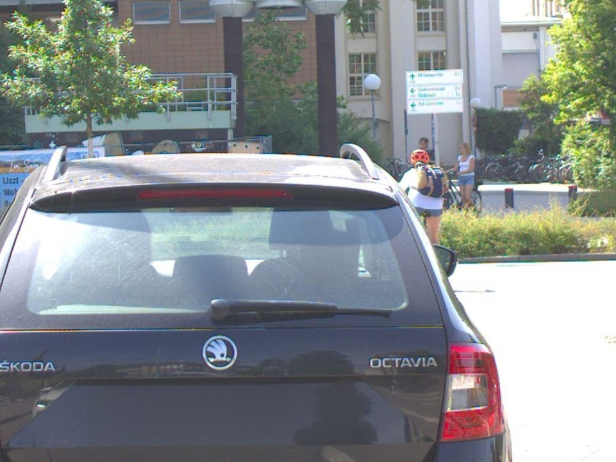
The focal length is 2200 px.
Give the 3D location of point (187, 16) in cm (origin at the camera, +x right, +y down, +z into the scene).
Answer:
(-430, -760, 7800)

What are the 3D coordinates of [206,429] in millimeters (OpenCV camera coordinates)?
(-256, 499, 5562)

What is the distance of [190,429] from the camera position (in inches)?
219

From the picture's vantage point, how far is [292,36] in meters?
65.2

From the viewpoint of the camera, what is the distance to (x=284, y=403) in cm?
556

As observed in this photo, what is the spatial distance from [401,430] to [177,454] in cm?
60

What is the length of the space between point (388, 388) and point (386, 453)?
183 millimetres

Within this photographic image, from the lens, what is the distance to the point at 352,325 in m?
5.67

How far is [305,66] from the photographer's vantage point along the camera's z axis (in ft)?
214

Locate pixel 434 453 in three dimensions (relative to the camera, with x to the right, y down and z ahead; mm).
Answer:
(323, 563, 5626)

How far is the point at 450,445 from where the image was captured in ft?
18.4

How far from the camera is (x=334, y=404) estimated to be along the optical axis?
5563mm

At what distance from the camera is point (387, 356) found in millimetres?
5566

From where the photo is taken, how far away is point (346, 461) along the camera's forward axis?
5.49 metres
